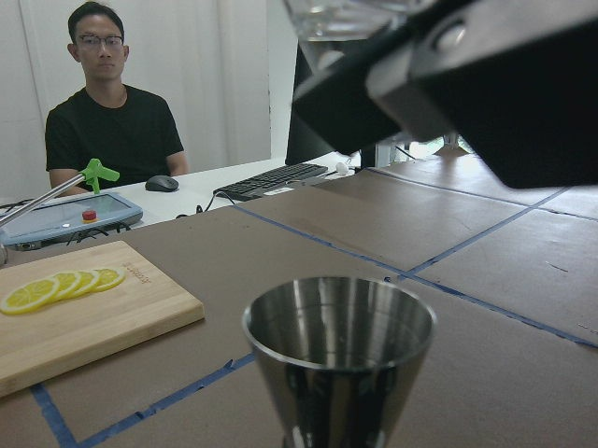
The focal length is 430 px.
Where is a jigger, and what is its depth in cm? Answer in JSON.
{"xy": [341, 343], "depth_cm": 16.5}
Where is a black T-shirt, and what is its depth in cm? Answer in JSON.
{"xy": [132, 137], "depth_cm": 163.1}
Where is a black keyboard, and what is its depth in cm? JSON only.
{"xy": [249, 189], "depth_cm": 124.8}
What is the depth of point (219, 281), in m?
0.536
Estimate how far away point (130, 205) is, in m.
1.070
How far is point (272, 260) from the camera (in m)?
0.591
